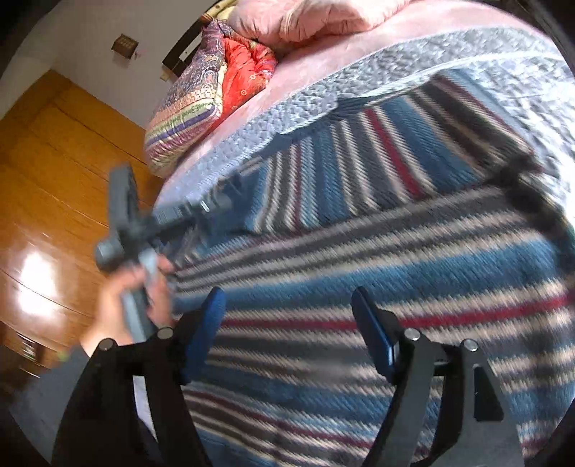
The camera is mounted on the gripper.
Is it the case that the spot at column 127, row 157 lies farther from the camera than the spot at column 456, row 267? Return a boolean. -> True
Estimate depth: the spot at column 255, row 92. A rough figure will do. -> About 57 centimetres
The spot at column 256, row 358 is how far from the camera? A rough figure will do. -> About 18 centimetres
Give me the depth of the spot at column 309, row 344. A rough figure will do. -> About 16 centimetres
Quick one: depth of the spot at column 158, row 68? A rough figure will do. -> About 114 centimetres
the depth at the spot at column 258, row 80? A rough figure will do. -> About 56 centimetres
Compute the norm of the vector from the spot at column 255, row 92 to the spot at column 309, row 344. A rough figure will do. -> About 68 centimetres
